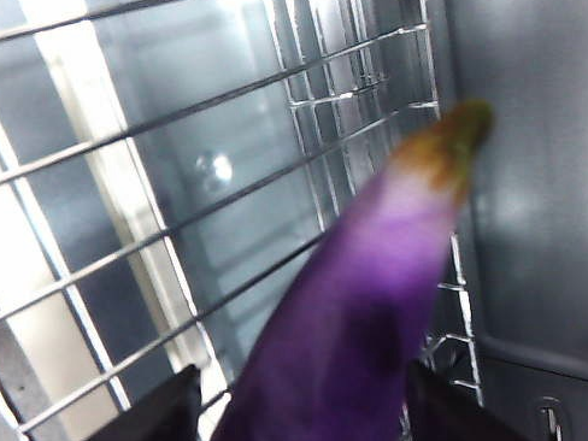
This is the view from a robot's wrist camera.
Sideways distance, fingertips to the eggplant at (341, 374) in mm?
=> Right: 7 mm.
